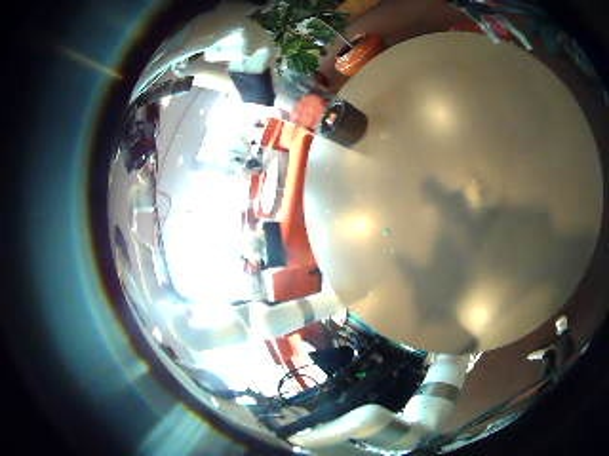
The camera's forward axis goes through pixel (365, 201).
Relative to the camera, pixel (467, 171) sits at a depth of 8 inches.
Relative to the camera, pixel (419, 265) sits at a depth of 10 inches.
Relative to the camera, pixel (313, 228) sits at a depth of 19 inches.
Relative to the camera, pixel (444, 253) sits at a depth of 9 inches.
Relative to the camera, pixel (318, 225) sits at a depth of 18 inches.
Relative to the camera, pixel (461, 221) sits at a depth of 8 inches.
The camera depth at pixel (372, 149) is 14 inches.
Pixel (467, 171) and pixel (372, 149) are 9 inches apart.
